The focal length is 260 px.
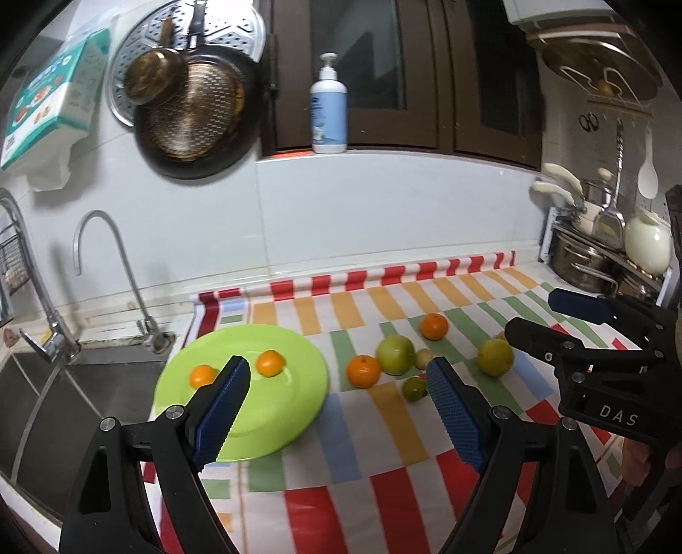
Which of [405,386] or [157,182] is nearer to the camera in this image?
[405,386]

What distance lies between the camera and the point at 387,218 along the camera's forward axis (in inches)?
18.20

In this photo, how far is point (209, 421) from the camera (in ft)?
0.23

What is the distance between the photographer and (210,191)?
36.9 cm

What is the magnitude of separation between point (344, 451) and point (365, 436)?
0.092 feet

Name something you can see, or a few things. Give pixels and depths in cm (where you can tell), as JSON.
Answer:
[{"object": "rack", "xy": [584, 237]}, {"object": "lime green plate", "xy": [277, 409], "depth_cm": 26.1}, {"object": "green apple", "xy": [395, 360], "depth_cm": 28.8}, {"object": "steel sink", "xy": [64, 392]}]

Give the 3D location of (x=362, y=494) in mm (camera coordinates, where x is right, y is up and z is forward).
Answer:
(22, -182, 180)

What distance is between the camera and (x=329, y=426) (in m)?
0.25

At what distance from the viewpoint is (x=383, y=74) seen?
38.8 cm

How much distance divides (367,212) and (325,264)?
0.12 metres

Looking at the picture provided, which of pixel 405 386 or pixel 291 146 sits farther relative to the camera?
pixel 291 146

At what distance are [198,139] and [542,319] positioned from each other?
642 mm

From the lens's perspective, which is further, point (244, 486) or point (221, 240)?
point (221, 240)

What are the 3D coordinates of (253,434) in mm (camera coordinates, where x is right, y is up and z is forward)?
(-86, -147, 228)

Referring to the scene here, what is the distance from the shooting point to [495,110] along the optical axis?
0.45m

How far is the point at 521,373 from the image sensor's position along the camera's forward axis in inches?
10.99

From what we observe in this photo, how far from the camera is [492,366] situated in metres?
0.27

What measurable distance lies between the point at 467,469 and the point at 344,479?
11.9 cm
